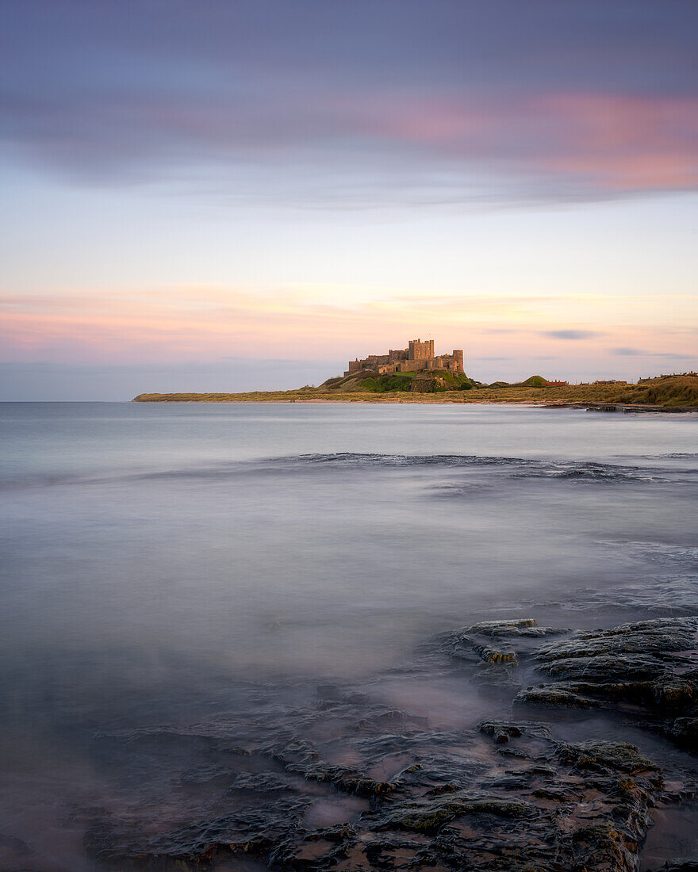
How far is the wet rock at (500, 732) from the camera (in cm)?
387.7
